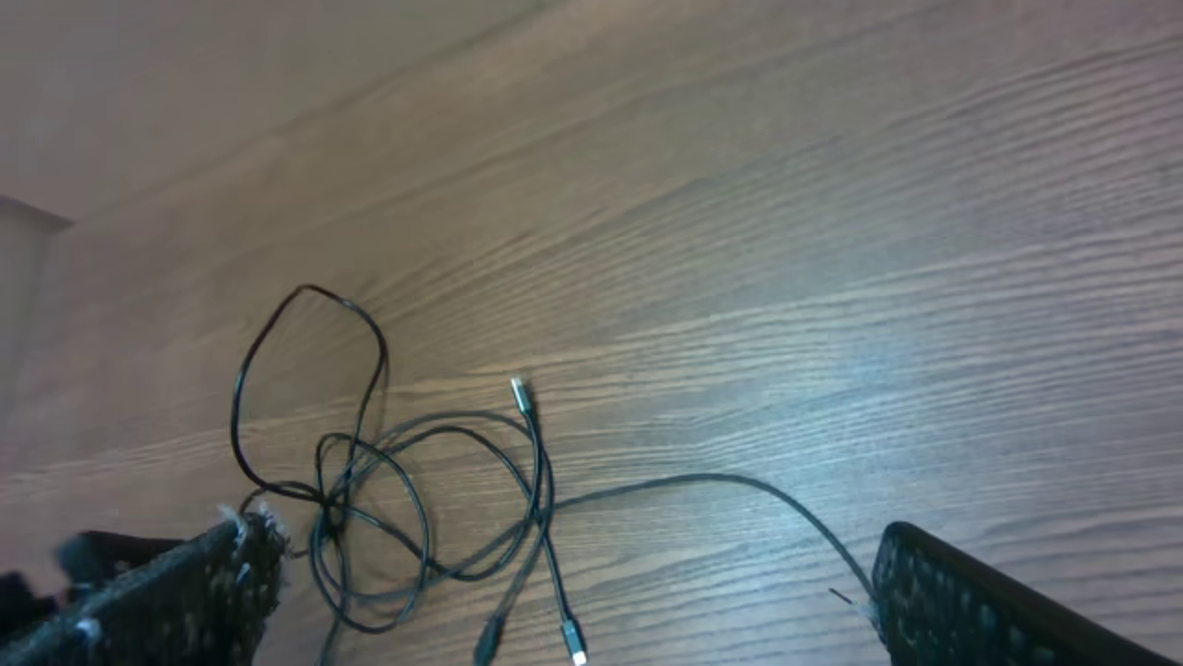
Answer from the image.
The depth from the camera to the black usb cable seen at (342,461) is twenty-two inches.
